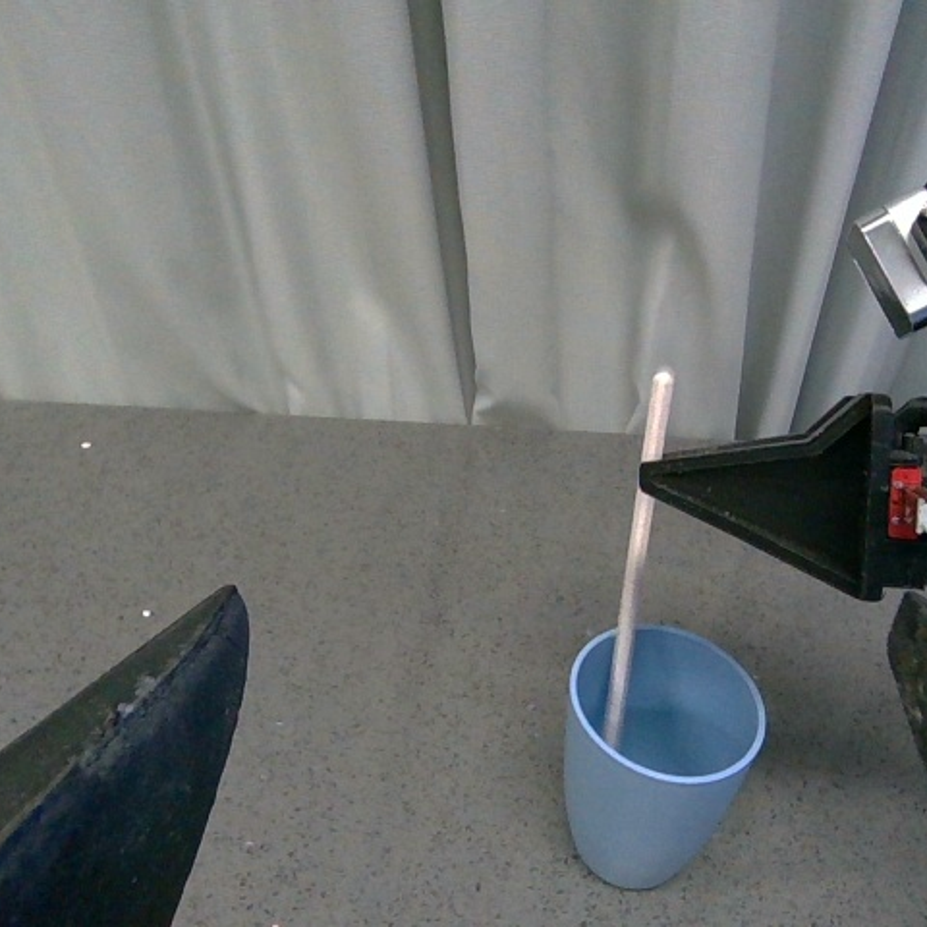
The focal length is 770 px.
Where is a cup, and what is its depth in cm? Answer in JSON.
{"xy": [657, 783], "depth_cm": 28.4}
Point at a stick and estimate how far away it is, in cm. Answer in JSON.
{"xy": [634, 578], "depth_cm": 30.9}
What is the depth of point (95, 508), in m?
0.56
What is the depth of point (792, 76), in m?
0.55
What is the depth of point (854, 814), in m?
0.39
